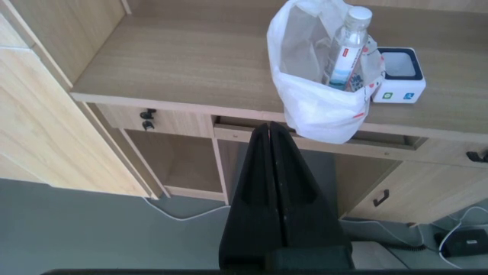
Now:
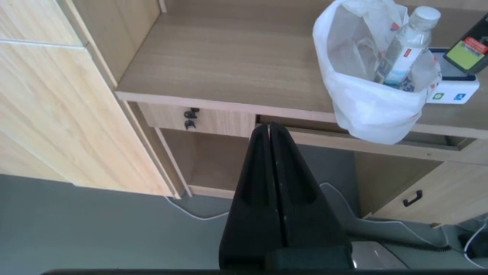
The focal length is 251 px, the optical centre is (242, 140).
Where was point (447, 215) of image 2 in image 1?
[419, 214]
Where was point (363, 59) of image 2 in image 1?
[318, 60]
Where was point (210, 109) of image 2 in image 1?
[166, 110]
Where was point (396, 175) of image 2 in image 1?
[366, 174]
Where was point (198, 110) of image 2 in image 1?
[155, 111]
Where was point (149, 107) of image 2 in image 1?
[108, 108]
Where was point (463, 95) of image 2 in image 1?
[412, 94]
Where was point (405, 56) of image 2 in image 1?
[344, 55]
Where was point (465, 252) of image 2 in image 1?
[440, 251]
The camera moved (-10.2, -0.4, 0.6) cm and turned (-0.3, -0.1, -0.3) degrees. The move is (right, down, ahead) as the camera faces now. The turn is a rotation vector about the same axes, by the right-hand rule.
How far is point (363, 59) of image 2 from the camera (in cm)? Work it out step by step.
Match in image 1: (318, 60)
Lens distortion: small
With the camera's turn undone = (318, 60) rotated by (0.3, 0.1, 0.3) degrees = (319, 59)
Shift in x = 319 - 363 = -44 px
Pixels from centre = 319 - 242 = 77 px
Depth = (focal length · move right - pixels from centre · move ahead) / shift = (251 · (-10.2) - 77 · 0.6) / (-44) = (-2560.2 - 46.2) / (-44) = -2606.4 / (-44) = 59.2 cm
